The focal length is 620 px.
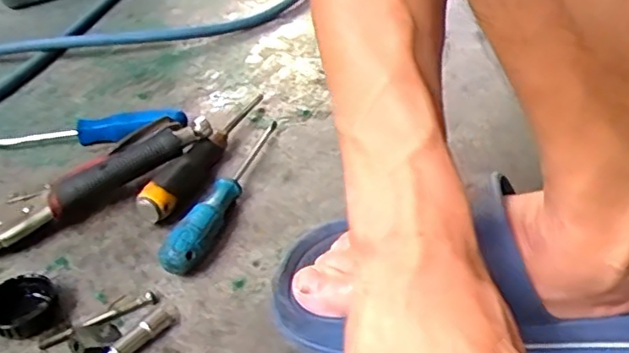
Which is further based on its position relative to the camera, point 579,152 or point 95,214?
point 95,214

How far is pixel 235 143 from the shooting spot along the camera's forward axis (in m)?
0.57

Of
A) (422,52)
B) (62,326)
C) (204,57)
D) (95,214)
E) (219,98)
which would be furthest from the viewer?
(204,57)

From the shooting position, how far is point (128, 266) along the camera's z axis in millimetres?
452

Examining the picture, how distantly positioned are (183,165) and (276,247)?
10.3 cm

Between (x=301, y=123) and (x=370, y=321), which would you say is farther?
(x=301, y=123)

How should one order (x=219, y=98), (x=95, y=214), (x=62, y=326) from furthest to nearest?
(x=219, y=98) → (x=95, y=214) → (x=62, y=326)

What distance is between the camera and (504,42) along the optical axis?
0.834 ft

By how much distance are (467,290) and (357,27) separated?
0.458ft

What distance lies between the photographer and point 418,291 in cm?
27.4

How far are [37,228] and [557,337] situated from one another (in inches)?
14.55

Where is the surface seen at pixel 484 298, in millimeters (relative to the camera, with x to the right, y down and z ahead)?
(76, 54, 275)

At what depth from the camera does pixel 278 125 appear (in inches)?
23.09

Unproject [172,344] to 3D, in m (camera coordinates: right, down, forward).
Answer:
(-0.091, 0.107, 0.390)

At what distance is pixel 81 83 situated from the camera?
0.67 m

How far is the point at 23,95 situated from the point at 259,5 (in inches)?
13.30

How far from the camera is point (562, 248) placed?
32.7 centimetres

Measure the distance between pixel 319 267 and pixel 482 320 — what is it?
0.15m

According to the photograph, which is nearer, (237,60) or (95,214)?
(95,214)

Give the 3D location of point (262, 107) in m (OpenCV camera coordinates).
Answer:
(-0.052, -0.068, 0.614)

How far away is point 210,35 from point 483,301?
561 millimetres

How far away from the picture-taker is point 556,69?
0.25 metres

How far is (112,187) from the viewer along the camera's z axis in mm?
494
